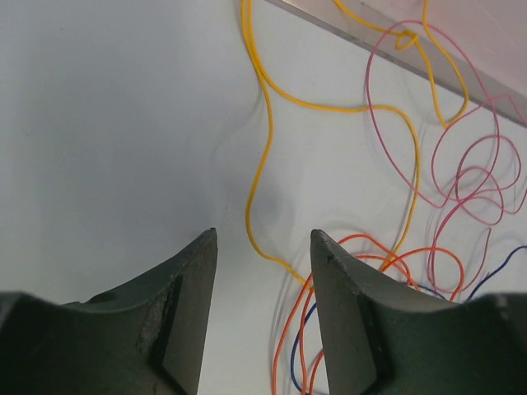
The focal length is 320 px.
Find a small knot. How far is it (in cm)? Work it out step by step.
Pixel: (407, 33)
Opposite edges: (402, 49), (411, 31)
Apparent size = sqrt((411 - 402)^2 + (49 - 31)^2) = 20 px
Real size ≈ 1.3 cm
Distance = focal length * real size / apparent size = 320 * 1.3 / 20 = 20.8 cm
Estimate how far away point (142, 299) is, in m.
0.077
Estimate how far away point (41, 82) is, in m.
0.121
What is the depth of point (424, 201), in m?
0.221
